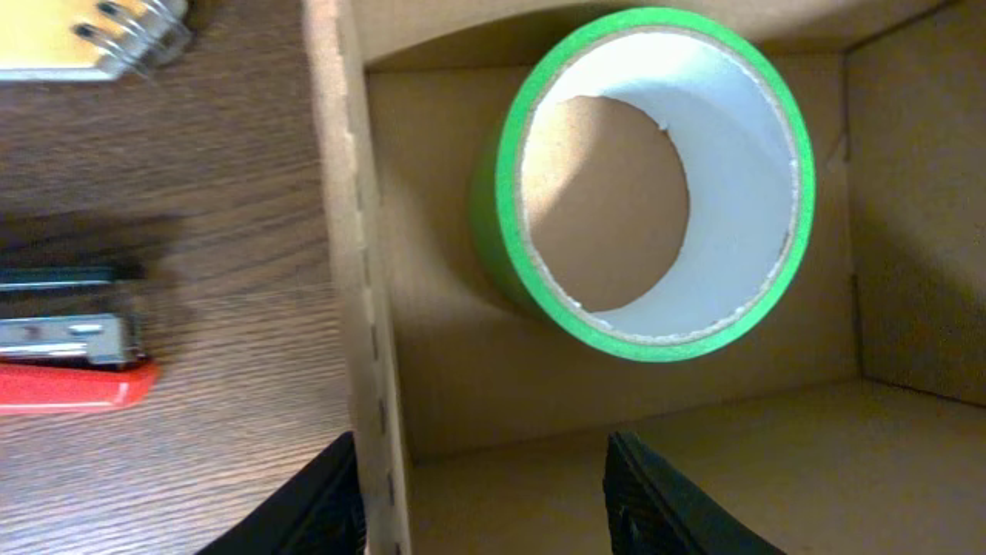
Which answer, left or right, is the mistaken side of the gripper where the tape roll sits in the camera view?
left
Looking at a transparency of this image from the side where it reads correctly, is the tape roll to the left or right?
right
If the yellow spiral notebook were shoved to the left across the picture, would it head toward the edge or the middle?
the edge
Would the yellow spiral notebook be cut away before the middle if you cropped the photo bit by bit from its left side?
yes
